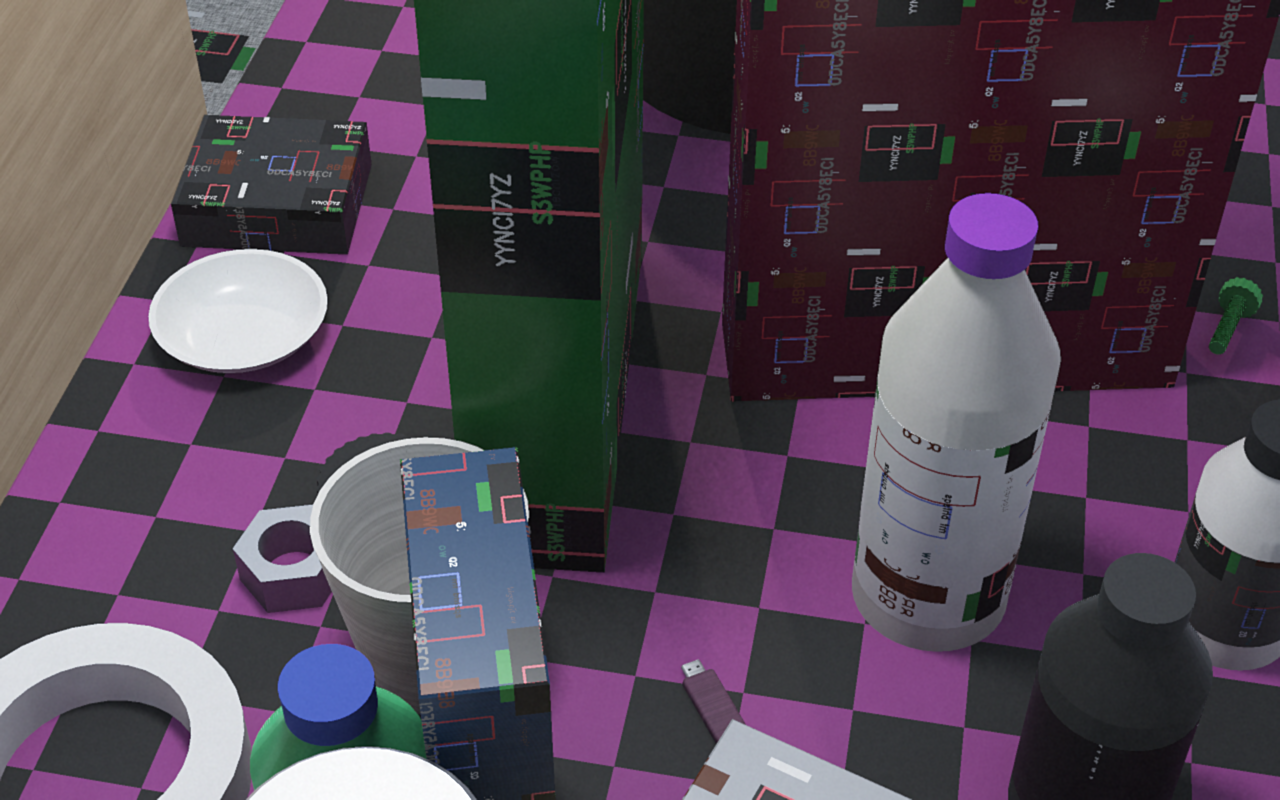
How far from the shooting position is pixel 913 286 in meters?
0.833

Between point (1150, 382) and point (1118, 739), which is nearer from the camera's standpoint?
point (1118, 739)

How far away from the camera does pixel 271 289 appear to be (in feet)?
3.024

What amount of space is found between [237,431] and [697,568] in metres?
0.218

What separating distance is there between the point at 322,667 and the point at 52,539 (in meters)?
0.257

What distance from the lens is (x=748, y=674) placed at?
0.772m

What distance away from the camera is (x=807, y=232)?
2.653 feet

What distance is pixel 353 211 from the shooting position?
0.956 metres

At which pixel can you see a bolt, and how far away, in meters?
[1235,307], 0.905 meters

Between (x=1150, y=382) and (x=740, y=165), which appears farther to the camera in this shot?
(x=1150, y=382)

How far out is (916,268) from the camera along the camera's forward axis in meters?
0.826

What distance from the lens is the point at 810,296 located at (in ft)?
2.738

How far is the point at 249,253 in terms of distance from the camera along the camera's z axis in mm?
922

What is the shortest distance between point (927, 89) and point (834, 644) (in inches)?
8.83

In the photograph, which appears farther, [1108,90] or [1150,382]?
[1150,382]

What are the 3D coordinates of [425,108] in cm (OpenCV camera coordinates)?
(-7.1, -9.7, 64.3)

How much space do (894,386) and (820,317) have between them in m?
0.149

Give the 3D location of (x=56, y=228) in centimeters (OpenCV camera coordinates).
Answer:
(-41.2, -12.1, 137.0)

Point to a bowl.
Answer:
[238,310]
